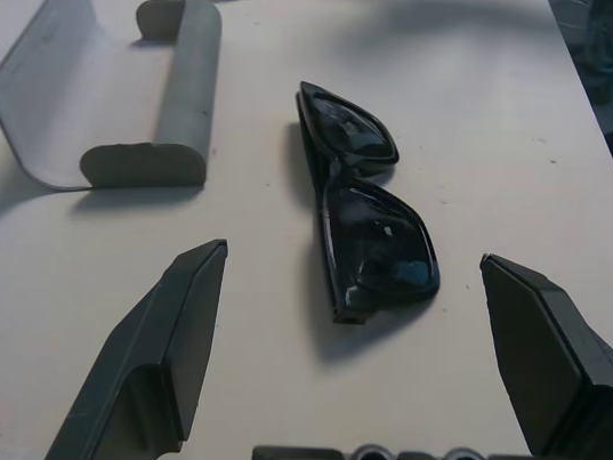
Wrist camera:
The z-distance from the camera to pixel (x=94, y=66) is 33 cm.
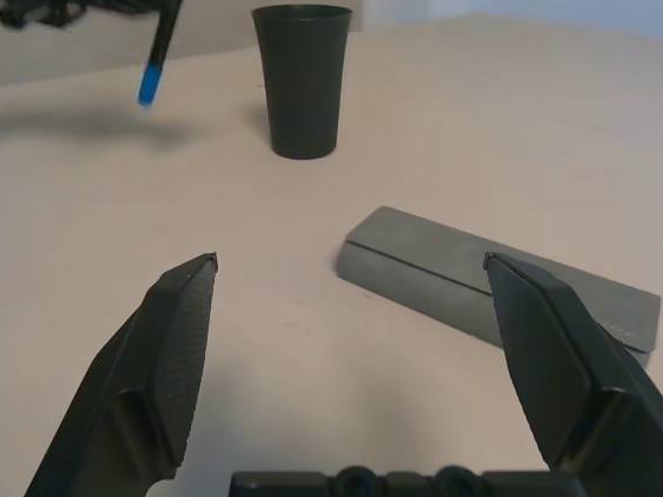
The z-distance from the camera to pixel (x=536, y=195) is 39 cm.
